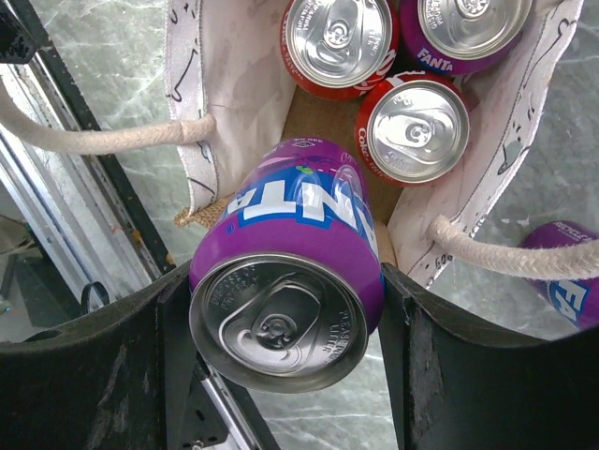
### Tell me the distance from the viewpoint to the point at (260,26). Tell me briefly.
Looks like 23.0 centimetres.

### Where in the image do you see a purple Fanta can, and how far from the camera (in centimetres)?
(299,216), 11.0 centimetres

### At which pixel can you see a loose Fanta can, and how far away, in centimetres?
(570,298), 24.6 centimetres

